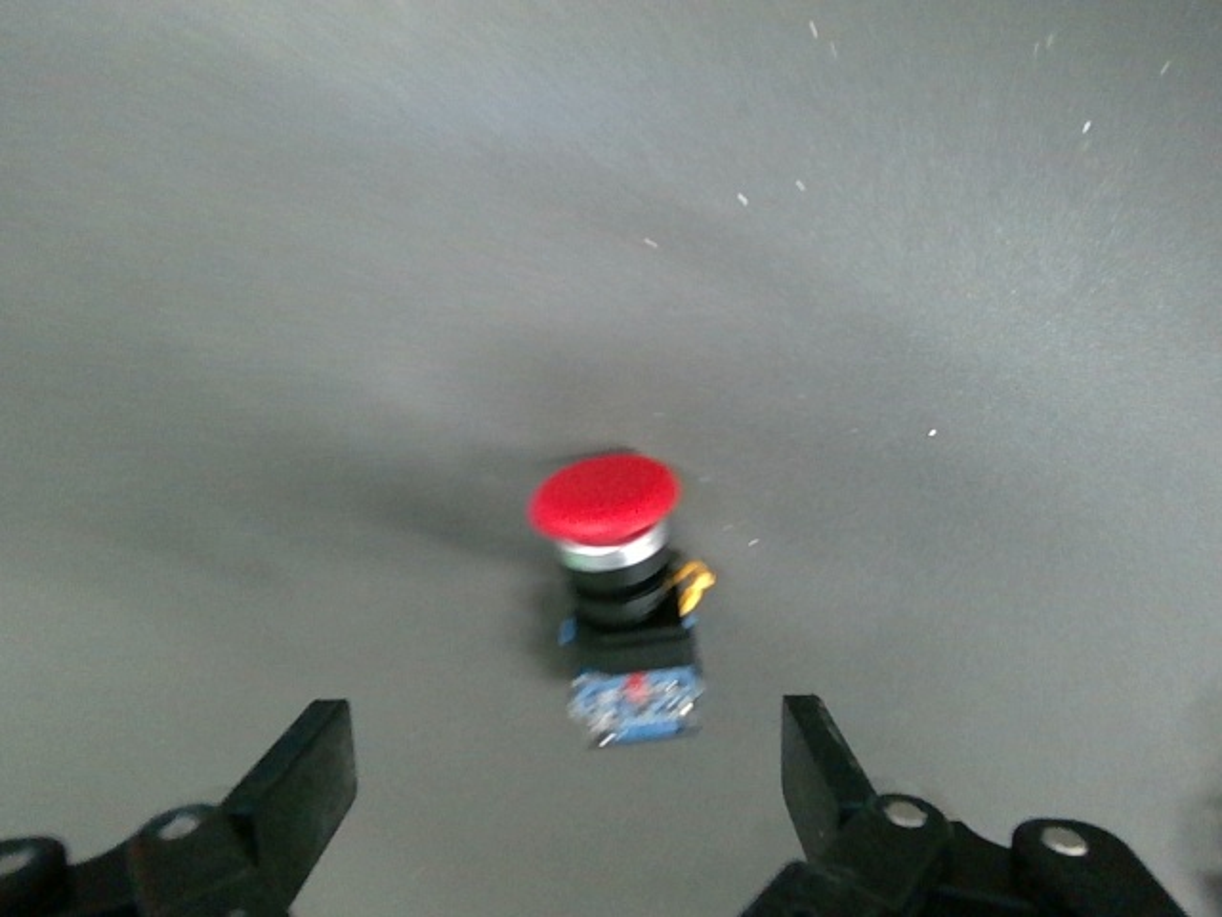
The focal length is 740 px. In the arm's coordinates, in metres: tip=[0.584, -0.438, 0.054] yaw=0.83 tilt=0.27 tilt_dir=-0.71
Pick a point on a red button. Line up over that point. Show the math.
Red button: at (615, 583)
Going straight down, the gripper lands at: (577, 646)
Error right in the picture ≈ 0.012 m
Error up in the picture ≈ 0.020 m
Picture right, in the arm's axes = (cos(yaw), sin(yaw)) = (cos(0.83), sin(0.83)) = (0.675, 0.738)
Picture up, in the arm's axes = (-sin(yaw), cos(yaw)) = (-0.738, 0.675)
Move = error right · picture right + error up · picture up = 0.012 · (0.675, 0.738) + 0.020 · (-0.738, 0.675) = (-0.007, 0.022) m
New position = tip + move = (0.584, -0.438) + (-0.007, 0.022) = (0.577, -0.416) m
Distance to move = √((-0.007)² + 0.022²) = 0.023 m
Lined up before the move (within 0.02 m)? 0.023 ≥ 0.02, so no
